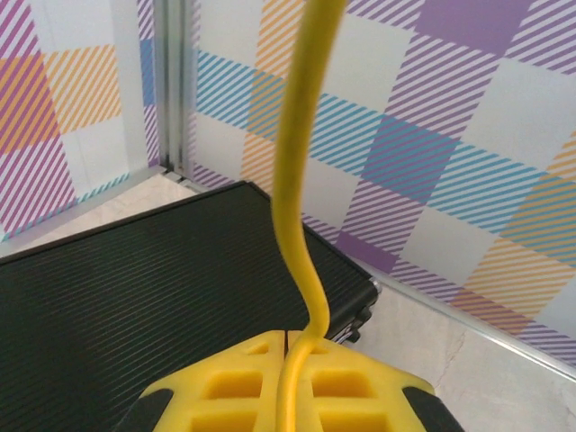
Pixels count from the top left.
[request] depth of the point at (200, 74)
Round it. Tell me briefly.
[reply] Roughly 19 inches.
[request] Of the point at (544, 135) and the point at (305, 384), which has the smaller depth? Tell me briefly.
[reply] The point at (305, 384), I think.
[request] Along the viewing direction, how far away is the point at (373, 45)? Round it. Tell me briefly.
[reply] It's 15 inches away.
[request] So which is further, the point at (414, 228) or the point at (91, 308)? Tell me briefly.
[reply] My answer is the point at (414, 228).
[request] From where this photo was taken, how far away is the point at (132, 30)? Round it. Tell me briefly.
[reply] I'd estimate 17 inches.
